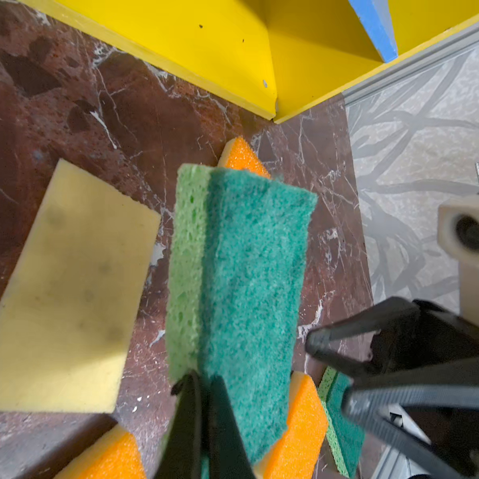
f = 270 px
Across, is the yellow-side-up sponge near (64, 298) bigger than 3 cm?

Yes

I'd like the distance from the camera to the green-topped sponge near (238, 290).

Approximately 9.8 cm.

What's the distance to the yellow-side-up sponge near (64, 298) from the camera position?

I'd say 14.3 cm.

